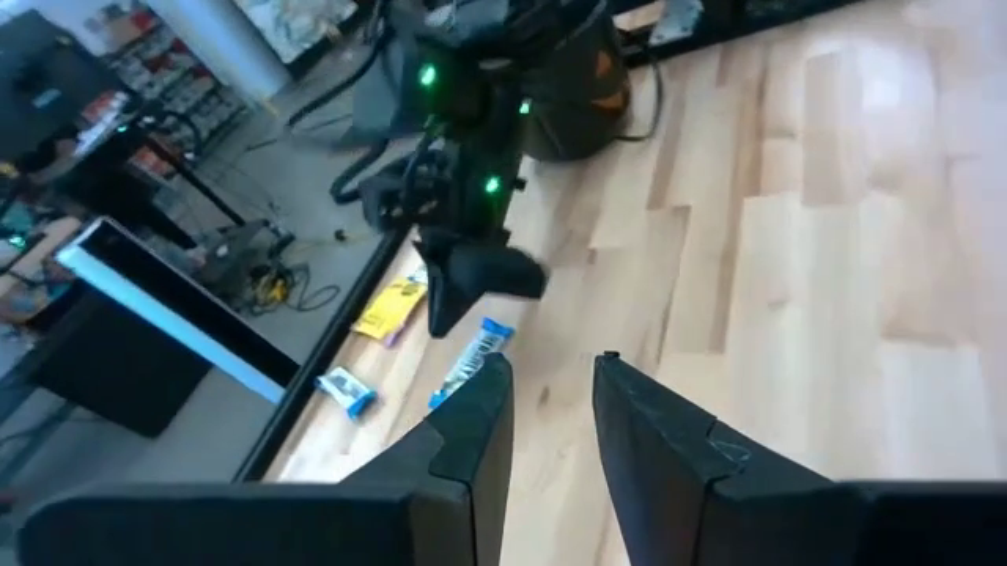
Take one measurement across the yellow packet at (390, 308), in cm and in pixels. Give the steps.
Actual span ~ 8.0 cm
Edges: (371, 335), (414, 277)
Span in the image = sqrt((414 - 371)**2 + (335 - 277)**2) = 72 px
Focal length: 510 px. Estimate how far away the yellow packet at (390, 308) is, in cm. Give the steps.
Depth = focal length * actual span / span in the image = 510 * 8.0 / 72 = 56.7 cm
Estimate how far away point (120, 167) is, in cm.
252.6
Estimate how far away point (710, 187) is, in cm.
45.5
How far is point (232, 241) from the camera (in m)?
3.101
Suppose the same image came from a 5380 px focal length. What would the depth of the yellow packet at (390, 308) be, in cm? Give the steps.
Depth = focal length * actual span / span in the image = 5380 * 8.0 / 72 = 597.8 cm
